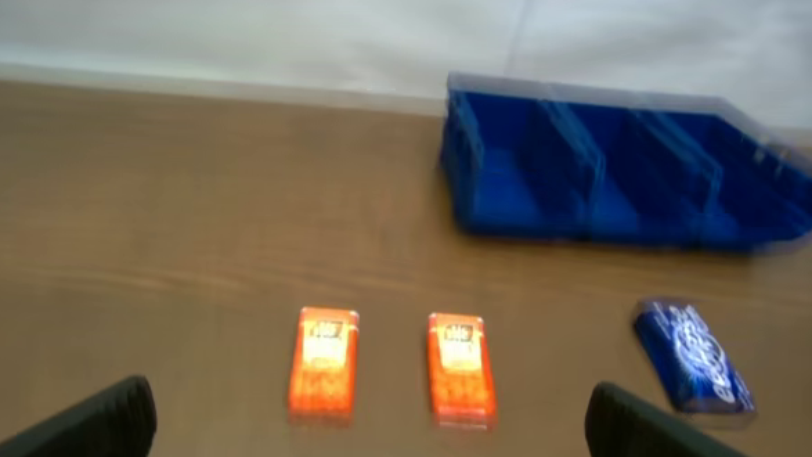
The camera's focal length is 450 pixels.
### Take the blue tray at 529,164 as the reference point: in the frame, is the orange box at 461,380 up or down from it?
down

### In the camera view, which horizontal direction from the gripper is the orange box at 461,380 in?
right

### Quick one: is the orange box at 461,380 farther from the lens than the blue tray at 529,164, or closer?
closer

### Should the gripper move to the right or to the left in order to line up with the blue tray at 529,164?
right

